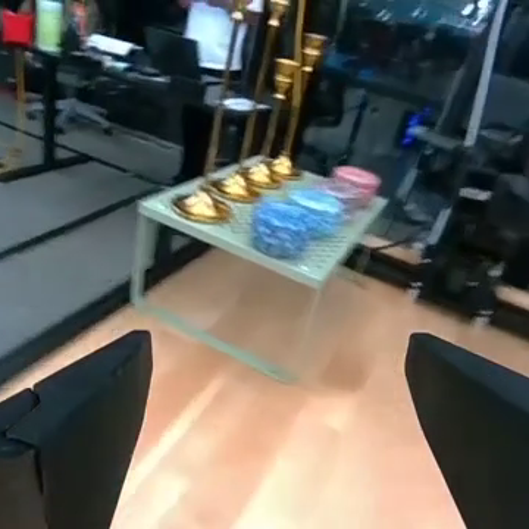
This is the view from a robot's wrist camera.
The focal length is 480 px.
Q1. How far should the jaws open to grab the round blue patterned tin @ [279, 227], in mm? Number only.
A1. 55

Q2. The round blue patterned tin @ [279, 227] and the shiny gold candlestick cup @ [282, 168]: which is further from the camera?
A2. shiny gold candlestick cup

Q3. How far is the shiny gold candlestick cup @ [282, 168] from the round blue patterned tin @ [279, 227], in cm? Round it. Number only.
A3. 25

